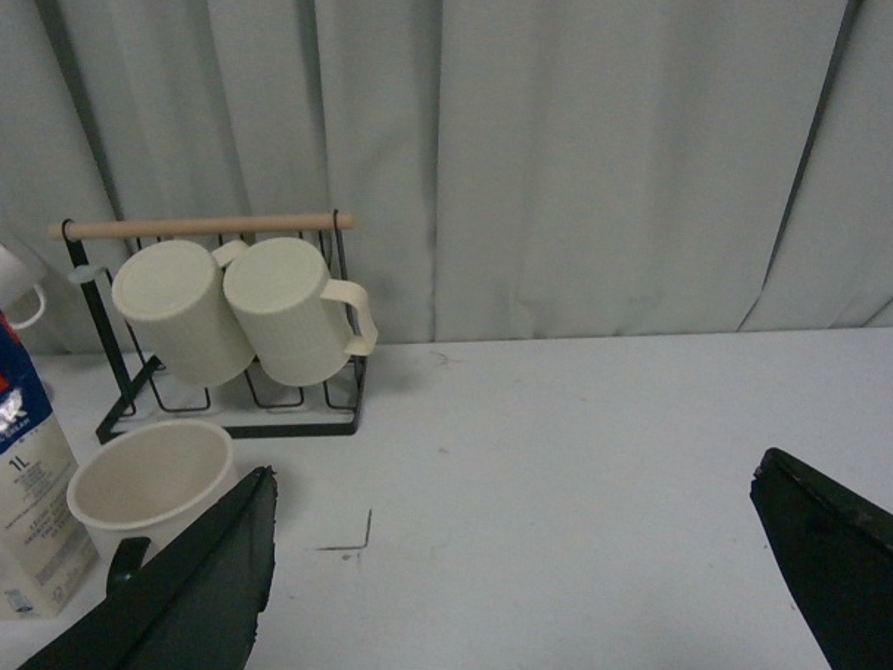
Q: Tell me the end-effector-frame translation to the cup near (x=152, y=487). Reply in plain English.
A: In the end effector's own frame, reaching the cup near (x=152, y=487) takes a move of 20.8 centimetres to the left, 21.9 centimetres down and 21.9 centimetres forward.
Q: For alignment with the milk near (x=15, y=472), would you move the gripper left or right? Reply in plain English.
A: Aligning the TCP with the milk near (x=15, y=472) requires a shift to the left.
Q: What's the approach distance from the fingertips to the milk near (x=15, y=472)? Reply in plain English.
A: Measured along the approach axis, the fingertips are short of the milk near (x=15, y=472) by 16.6 centimetres.
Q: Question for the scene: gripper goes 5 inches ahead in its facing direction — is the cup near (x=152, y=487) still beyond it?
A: Yep
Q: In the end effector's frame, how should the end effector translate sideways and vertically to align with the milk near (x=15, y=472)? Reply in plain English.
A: To center the milk near (x=15, y=472) on the tool axis, the gripper moves 24.7 centimetres to the left and 15.7 centimetres down.
